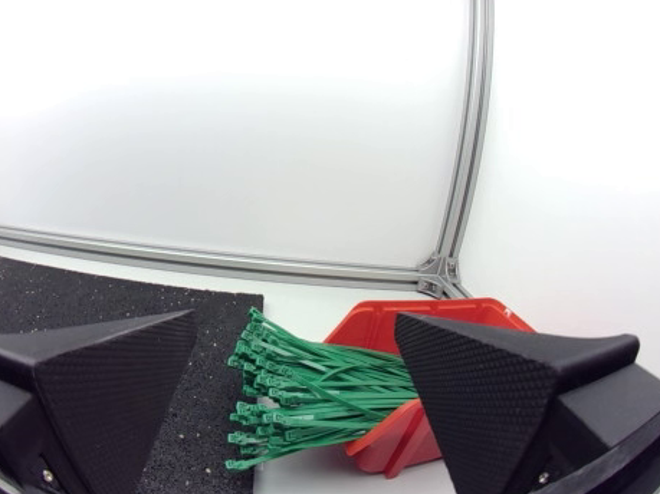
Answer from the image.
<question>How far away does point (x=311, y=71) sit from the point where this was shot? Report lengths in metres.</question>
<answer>0.530 metres or so.</answer>
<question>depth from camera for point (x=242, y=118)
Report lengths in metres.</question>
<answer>0.542 metres from the camera.</answer>
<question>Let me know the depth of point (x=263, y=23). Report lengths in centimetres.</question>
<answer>Maybe 48.0 centimetres.</answer>
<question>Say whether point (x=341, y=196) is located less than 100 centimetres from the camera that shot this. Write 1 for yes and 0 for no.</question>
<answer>1</answer>
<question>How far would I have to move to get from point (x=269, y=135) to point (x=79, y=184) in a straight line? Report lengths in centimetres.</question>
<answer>The distance is about 41.8 centimetres.</answer>
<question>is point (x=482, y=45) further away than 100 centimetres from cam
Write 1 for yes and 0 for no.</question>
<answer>0</answer>
